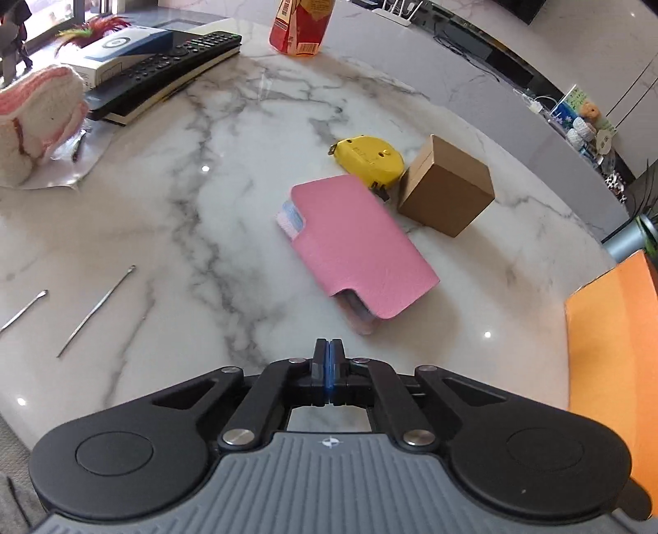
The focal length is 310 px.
range offset the point at [369, 40] behind the point at [108, 402] - 109 cm
the point at [506, 153] to the point at [138, 334] straight line - 51 cm
the point at [369, 40] to the point at [462, 68] dist - 48 cm
the point at [242, 79] ↔ the point at [456, 253] distance - 28 cm
the point at [138, 334] distance from lens - 14 cm
depth of the point at [242, 79] - 27 cm
